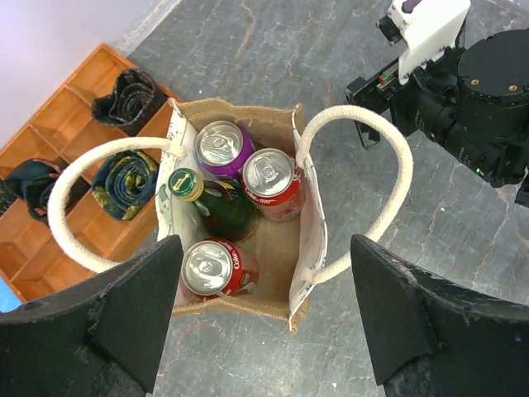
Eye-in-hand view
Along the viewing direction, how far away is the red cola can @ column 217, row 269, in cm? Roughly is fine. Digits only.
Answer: 32
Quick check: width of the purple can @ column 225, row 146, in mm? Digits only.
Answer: 61
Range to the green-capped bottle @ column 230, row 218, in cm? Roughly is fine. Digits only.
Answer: 34
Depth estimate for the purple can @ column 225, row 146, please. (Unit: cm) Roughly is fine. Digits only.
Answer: 35
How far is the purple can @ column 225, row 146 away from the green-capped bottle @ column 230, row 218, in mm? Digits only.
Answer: 79
